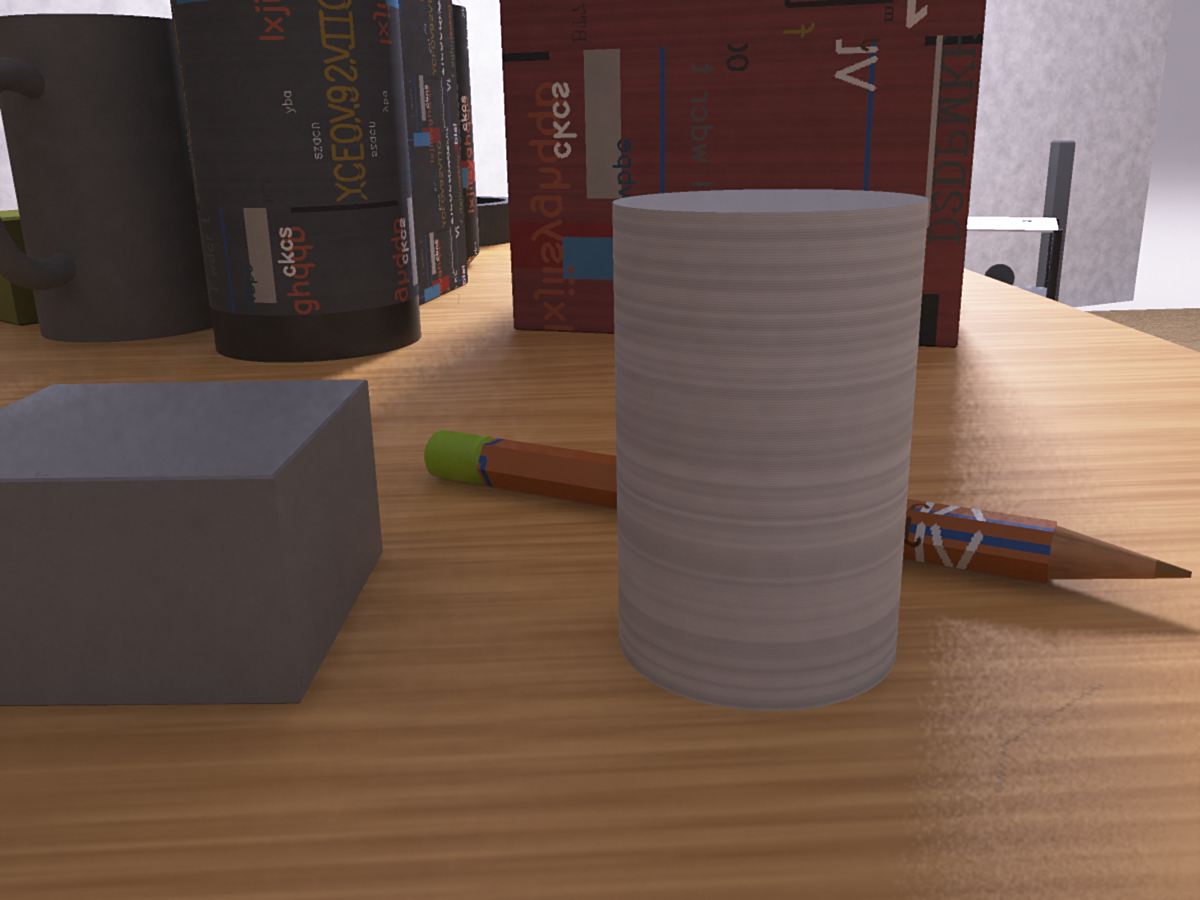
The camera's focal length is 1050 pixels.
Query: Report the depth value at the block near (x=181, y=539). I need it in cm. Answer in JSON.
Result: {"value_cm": 12.8}
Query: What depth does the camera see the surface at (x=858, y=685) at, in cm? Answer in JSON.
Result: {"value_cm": 13.4}
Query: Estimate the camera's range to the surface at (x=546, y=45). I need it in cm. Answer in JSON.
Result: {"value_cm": 34.2}
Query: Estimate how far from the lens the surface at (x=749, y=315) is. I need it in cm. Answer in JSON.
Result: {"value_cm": 11.7}
